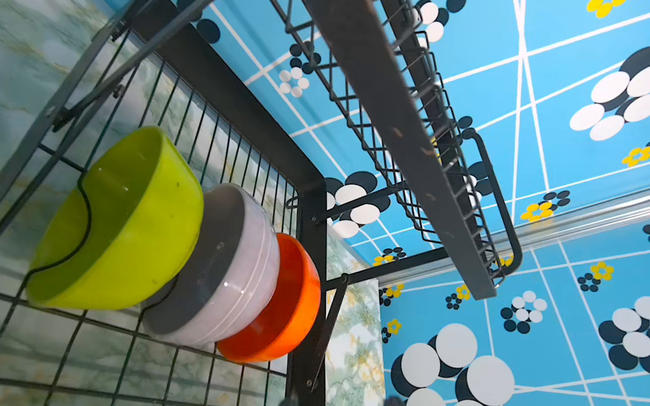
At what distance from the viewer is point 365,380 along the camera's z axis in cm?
53.8

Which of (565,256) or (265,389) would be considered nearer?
(265,389)

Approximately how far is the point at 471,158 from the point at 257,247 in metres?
0.413

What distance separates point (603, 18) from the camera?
0.374 metres

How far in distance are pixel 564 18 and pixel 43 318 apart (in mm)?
540

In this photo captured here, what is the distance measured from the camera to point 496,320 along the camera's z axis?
58.8 cm

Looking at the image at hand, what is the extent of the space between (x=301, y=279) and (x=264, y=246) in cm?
5.8

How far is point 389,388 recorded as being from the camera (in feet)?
2.066

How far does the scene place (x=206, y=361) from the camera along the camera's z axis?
30.8cm

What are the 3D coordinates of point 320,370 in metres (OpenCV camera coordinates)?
(-0.004, 0.164, 0.338)

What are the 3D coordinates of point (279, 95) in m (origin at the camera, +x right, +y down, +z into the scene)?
(-0.058, -0.130, 0.450)

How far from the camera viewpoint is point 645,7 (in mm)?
364

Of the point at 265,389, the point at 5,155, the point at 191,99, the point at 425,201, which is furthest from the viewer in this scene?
the point at 191,99

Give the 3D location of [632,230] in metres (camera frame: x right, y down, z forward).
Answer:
(0.520, 0.045, 0.549)

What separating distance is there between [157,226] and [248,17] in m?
0.289

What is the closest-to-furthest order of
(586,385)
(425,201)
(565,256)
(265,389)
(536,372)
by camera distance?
(425,201) < (265,389) < (586,385) < (536,372) < (565,256)

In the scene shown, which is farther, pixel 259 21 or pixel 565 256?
pixel 565 256

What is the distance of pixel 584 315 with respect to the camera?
520 mm

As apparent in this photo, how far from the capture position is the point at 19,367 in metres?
0.196

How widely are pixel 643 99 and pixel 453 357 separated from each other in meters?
0.459

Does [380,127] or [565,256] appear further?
[565,256]

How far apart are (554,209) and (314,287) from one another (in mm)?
526

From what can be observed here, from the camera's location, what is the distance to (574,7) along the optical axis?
36.8cm
